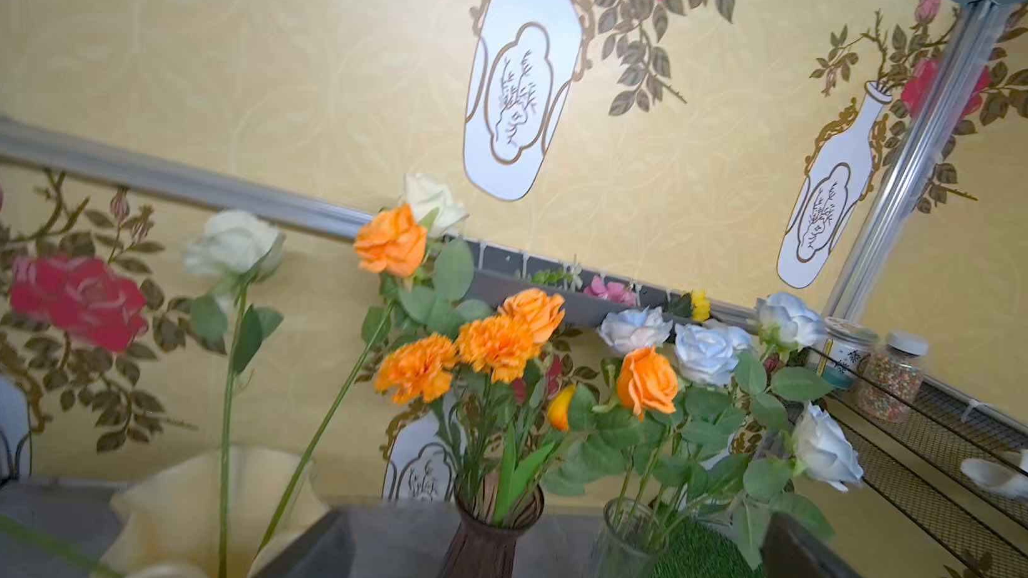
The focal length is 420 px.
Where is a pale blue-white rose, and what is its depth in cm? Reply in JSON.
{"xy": [825, 453], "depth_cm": 39.5}
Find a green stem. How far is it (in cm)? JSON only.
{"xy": [382, 322], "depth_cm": 43.3}
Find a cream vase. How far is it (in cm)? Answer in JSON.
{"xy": [166, 547], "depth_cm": 33.5}
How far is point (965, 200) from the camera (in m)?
0.656
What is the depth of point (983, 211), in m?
0.630
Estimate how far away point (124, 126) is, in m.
0.452
